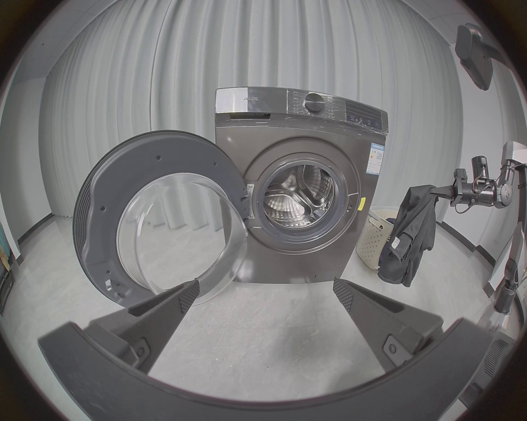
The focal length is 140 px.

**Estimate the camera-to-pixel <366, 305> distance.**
Depth: 2 inches.

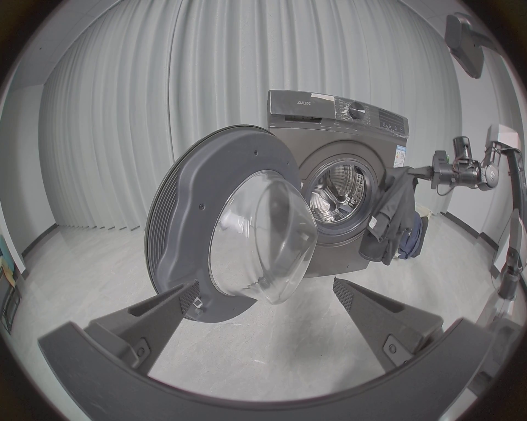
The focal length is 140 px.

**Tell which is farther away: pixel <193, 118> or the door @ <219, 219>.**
I think pixel <193, 118>.

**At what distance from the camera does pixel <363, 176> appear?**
20 inches or so.

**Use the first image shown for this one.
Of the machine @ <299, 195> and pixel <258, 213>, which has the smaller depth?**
I'd say pixel <258, 213>.

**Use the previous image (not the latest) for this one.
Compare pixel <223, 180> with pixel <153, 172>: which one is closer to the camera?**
Pixel <153, 172> is in front.

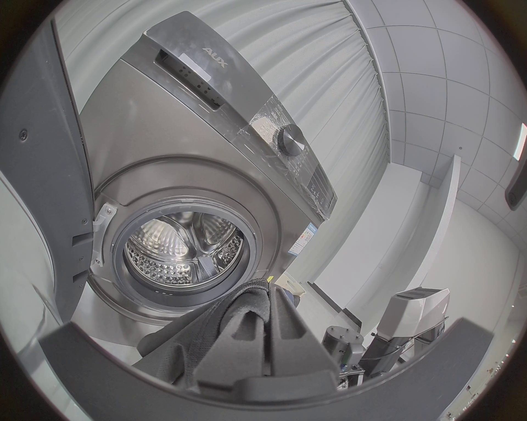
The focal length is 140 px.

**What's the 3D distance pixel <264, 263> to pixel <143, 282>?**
It's about 13 inches.

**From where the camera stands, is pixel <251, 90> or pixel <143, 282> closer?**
I'd say pixel <251, 90>.

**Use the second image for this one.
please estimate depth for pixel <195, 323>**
Roughly 20 inches from the viewpoint.

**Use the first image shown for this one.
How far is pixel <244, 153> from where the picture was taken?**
The camera is 17 inches from pixel <244, 153>.

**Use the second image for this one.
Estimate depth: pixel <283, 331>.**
About 19 inches.

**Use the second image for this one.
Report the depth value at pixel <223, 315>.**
Depth: 10 inches.

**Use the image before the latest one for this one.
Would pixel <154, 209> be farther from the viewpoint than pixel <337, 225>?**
No

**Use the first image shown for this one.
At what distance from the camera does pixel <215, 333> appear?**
18 inches, roughly.

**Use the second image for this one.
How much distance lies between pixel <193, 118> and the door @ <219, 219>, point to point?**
The distance is about 38 inches.

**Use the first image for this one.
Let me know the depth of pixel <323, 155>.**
17 inches from the camera.

